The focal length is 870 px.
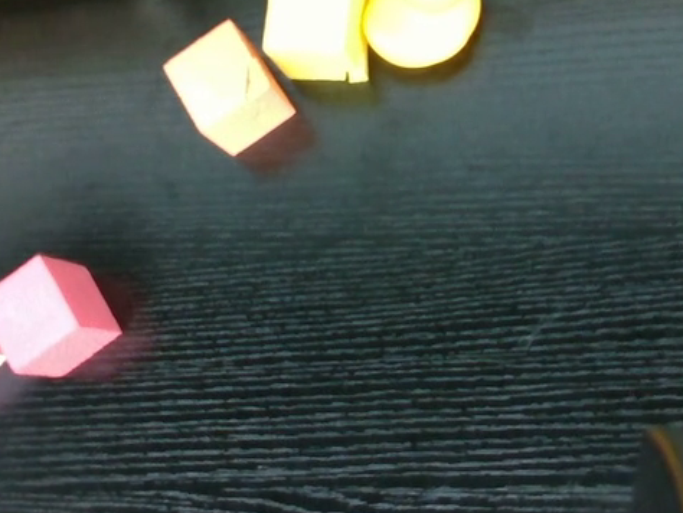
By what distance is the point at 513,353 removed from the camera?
353 mm

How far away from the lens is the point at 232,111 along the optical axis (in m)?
0.366

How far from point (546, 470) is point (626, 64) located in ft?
0.557

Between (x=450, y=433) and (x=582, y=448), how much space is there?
52 mm

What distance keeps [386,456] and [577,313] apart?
0.316 ft

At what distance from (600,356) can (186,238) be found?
0.608ft

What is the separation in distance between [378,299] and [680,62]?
158 millimetres

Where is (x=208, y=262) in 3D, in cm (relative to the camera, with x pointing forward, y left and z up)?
(39.0, 5.9, -0.3)

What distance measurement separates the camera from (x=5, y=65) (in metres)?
0.434

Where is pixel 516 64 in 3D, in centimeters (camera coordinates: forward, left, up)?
(37.5, -7.5, 8.3)

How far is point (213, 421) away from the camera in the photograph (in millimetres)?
377

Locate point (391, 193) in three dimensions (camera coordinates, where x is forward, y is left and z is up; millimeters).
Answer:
(377, -21, 27)

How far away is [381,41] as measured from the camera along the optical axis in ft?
1.215

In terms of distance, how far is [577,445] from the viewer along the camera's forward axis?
340 millimetres

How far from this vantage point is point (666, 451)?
10.6 cm

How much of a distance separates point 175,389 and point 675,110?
241 millimetres

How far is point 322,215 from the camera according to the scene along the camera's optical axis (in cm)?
38.2

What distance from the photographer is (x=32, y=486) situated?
0.391 metres
